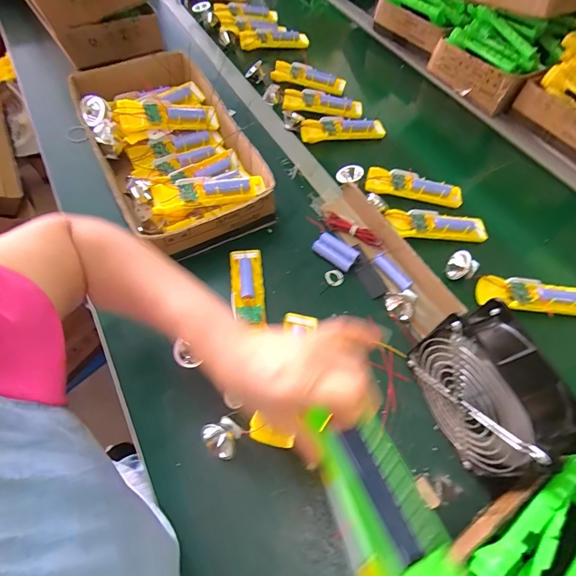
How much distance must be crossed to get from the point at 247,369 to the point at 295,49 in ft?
2.93

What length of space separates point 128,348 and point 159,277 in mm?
177

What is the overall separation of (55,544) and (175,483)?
199mm

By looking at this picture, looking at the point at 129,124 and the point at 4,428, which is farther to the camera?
the point at 129,124

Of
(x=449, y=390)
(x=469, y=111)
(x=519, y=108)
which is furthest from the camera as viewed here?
(x=469, y=111)

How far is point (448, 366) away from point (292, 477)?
0.692 feet

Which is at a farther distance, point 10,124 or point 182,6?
point 182,6

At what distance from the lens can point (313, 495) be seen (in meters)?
0.38

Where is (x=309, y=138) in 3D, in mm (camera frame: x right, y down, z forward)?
(42, -289, 673)

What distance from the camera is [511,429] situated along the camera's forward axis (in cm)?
30.8

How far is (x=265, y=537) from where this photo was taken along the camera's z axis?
36.2 cm

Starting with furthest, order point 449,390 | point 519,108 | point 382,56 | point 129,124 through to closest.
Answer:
1. point 382,56
2. point 519,108
3. point 129,124
4. point 449,390

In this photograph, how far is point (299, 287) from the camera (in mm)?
511

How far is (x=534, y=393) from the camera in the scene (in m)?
0.29

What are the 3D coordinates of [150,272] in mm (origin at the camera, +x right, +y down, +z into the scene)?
(-124, -14, 313)

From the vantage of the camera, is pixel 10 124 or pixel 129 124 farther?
pixel 10 124

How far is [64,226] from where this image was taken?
12.00 inches

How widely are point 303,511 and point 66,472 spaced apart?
0.25 metres

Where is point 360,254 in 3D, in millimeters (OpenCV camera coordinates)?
(110, -50, 529)

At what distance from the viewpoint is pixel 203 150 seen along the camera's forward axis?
602mm

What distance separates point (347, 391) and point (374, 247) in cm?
35.4

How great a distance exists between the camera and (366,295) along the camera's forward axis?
0.51 metres

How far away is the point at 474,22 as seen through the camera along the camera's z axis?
76.6cm
